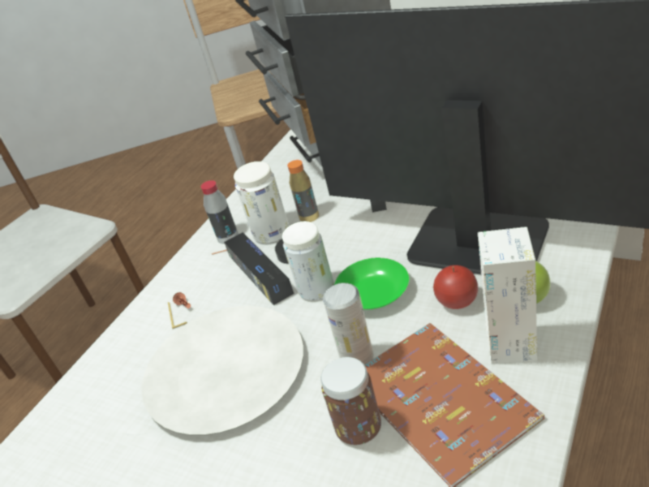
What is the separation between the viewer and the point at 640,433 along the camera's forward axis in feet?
5.31

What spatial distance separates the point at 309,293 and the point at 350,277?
79 mm

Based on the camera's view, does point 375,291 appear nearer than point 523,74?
No

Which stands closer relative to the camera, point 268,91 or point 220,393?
point 220,393

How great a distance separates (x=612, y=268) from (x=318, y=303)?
4.395 feet

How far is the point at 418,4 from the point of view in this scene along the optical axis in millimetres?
1874

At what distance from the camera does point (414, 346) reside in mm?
985

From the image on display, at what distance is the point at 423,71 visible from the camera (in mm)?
992

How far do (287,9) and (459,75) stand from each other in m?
0.36

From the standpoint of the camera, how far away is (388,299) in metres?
1.08

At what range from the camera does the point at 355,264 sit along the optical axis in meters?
1.15

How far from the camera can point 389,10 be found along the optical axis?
3.137 feet

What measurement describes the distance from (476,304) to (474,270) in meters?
0.07

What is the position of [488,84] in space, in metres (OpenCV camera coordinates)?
(0.241, -0.234, 0.958)

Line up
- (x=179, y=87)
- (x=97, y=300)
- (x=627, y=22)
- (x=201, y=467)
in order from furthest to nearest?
(x=179, y=87)
(x=97, y=300)
(x=201, y=467)
(x=627, y=22)

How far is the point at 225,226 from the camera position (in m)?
1.29

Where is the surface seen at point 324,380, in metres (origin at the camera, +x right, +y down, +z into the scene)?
(-0.001, 0.175, 0.836)

